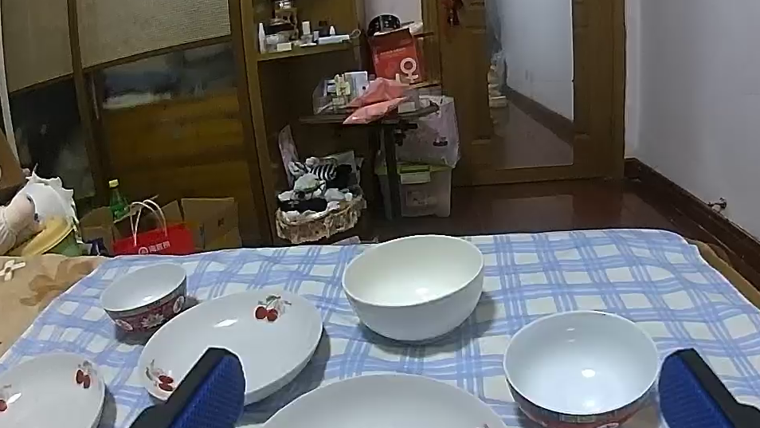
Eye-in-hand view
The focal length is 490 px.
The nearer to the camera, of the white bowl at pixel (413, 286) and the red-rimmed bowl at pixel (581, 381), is the red-rimmed bowl.
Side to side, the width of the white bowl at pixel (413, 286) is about 135 mm.
